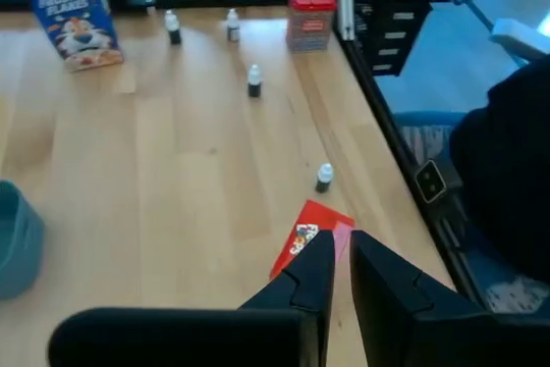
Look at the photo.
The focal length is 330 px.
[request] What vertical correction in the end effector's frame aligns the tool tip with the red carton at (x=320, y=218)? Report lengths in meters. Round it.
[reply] down by 0.06 meters
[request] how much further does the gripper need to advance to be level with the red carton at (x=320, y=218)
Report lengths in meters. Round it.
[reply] 0.14 meters
